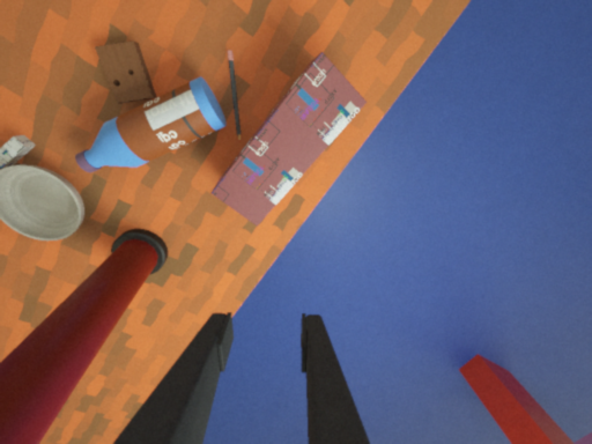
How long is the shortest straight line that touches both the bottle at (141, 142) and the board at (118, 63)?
10 millimetres.
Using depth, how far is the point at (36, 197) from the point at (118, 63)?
259 millimetres.
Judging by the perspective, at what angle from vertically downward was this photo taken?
25 deg.
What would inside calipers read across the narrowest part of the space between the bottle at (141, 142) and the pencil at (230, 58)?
16 millimetres.
